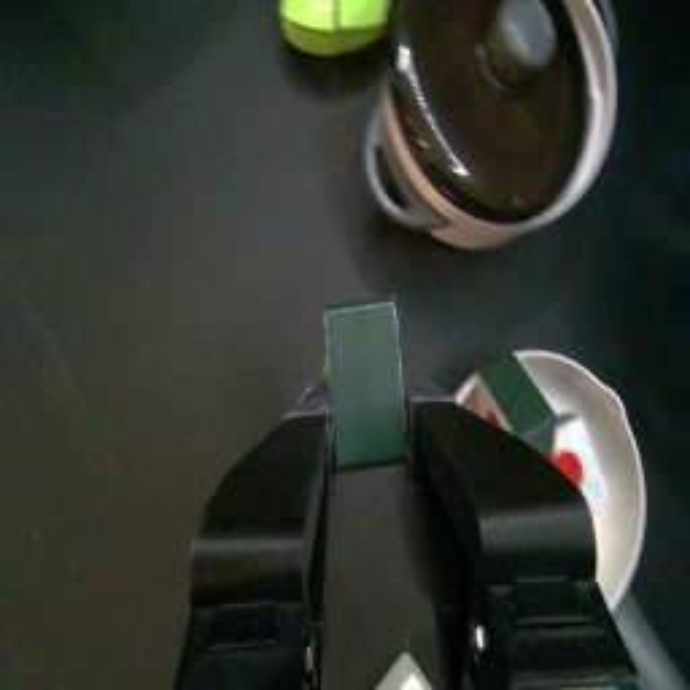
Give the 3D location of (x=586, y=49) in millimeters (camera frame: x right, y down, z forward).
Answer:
(112, -103, 196)

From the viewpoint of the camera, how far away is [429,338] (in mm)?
251

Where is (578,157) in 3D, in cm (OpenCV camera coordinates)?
(10.9, -6.5, 19.8)

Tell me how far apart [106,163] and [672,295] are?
13.93 inches

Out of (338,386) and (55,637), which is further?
(55,637)

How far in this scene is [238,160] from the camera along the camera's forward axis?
26.0cm

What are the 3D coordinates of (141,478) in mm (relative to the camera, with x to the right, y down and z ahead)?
(-116, 57, 237)

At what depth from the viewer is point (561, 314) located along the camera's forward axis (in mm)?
256

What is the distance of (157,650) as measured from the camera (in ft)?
0.74

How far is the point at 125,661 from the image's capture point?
0.739 ft

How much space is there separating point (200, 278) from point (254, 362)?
0.05 meters

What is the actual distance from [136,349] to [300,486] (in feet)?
0.65

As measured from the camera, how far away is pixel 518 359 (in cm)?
21.2

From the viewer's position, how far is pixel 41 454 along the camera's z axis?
236mm

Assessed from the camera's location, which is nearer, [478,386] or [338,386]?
[338,386]

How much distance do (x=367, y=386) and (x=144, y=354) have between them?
0.591ft

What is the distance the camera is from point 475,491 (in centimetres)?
7.8

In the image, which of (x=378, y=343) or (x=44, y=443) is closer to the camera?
(x=378, y=343)

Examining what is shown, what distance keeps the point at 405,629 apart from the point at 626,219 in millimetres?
230

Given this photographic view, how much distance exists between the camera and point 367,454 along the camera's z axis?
0.370 feet

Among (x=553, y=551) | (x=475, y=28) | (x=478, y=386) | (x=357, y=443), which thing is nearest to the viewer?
(x=553, y=551)

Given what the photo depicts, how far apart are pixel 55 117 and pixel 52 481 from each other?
166 mm

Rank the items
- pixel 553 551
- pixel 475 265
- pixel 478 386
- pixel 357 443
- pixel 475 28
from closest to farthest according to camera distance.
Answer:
pixel 553 551
pixel 357 443
pixel 475 28
pixel 478 386
pixel 475 265
